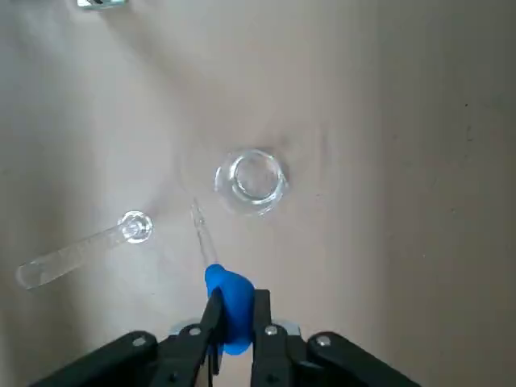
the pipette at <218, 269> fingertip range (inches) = 0.8
